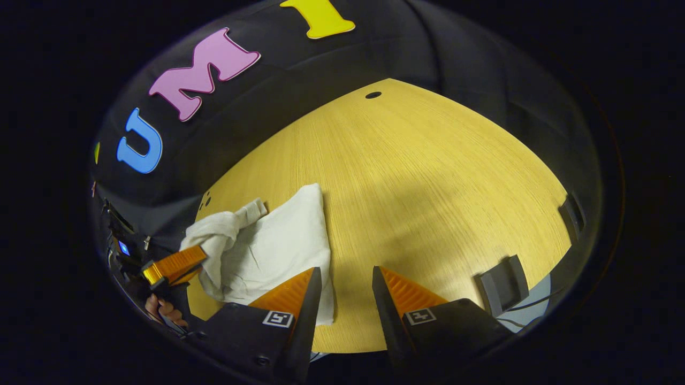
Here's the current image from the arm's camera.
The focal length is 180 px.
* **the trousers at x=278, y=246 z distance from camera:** 27.0 cm
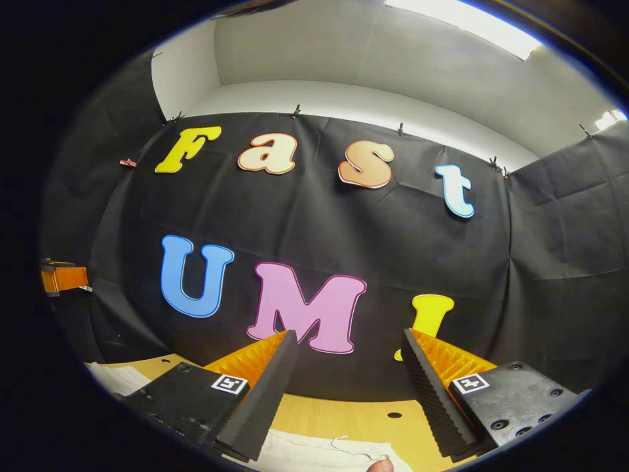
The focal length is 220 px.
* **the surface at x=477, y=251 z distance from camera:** 69.4 cm
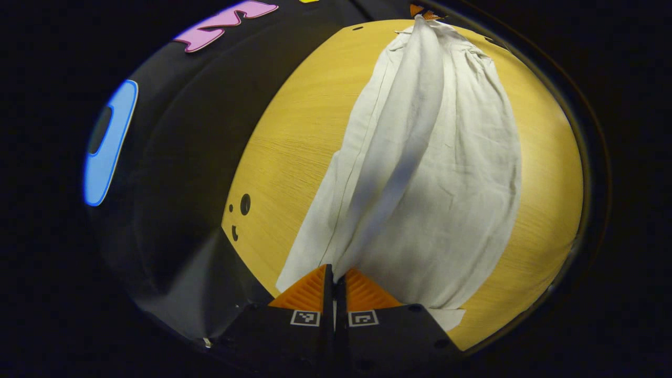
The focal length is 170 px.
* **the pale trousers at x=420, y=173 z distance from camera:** 15.7 cm
